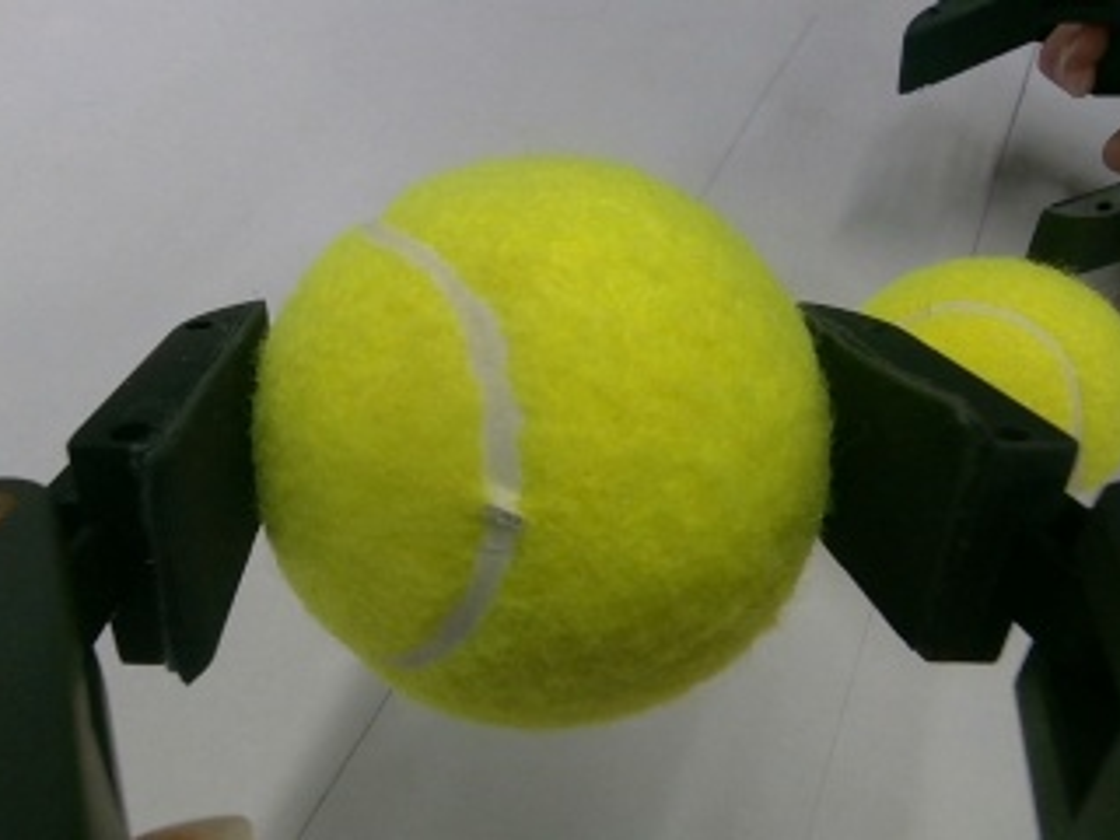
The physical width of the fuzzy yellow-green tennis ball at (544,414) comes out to 66 mm.
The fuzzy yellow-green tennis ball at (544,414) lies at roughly 73 mm from the camera.
